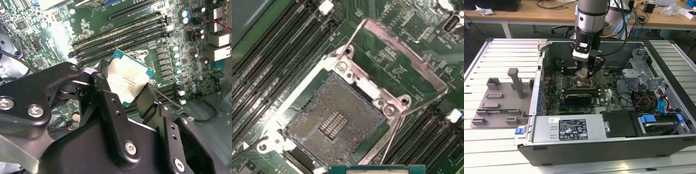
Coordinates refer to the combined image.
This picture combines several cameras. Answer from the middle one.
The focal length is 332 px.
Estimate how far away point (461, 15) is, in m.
0.231
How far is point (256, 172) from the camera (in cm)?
24.6
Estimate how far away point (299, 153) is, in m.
0.244
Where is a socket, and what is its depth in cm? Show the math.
Pixel: (333, 121)
Opposite edges: (311, 152), (360, 93)
Size in the image = sqrt((360 - 311)^2 + (152 - 93)^2) = 77 px
Real size: about 5.7 cm
Distance = focal length * real size / size in the image = 332 * 5.7 / 77 = 24.6 cm
